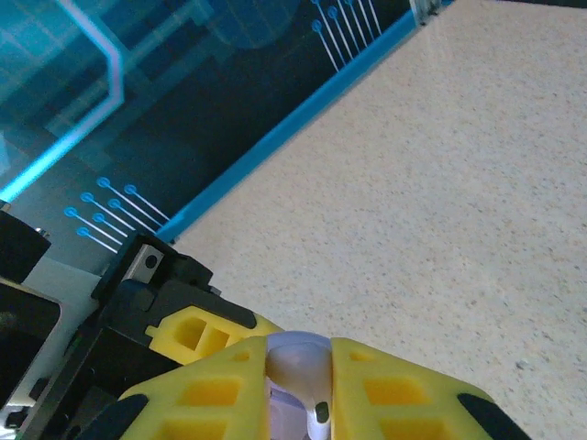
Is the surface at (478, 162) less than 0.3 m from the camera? no
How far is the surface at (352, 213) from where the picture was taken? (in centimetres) 47.2 cm
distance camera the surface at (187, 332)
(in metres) 0.129 m
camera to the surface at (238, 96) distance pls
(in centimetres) 62.5 cm
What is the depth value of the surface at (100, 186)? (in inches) 23.3 in
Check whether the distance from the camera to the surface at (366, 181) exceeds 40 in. no
